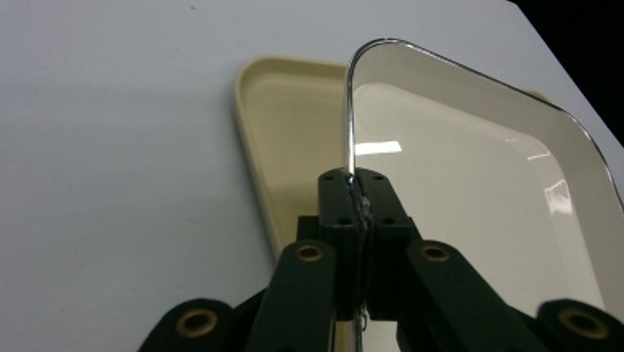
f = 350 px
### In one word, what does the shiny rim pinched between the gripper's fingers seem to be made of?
Metal

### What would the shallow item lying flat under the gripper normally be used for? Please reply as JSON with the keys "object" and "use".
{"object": "tray", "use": "holding or carrying items"}

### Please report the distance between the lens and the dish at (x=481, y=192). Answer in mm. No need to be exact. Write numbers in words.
one hundred forty-nine millimetres

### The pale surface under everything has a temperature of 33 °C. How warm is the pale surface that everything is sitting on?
33 °C

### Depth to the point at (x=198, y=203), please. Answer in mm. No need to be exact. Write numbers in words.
one hundred fifty millimetres

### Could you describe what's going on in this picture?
A black gripper is holding a white, tray-like item by its shiny silver rim. Beneath it, a cream-coloured tray rests on a pale, plain surface. The upper right corner of the view is dark.

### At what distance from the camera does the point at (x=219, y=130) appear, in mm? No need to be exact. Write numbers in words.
one hundred seventy-four millimetres

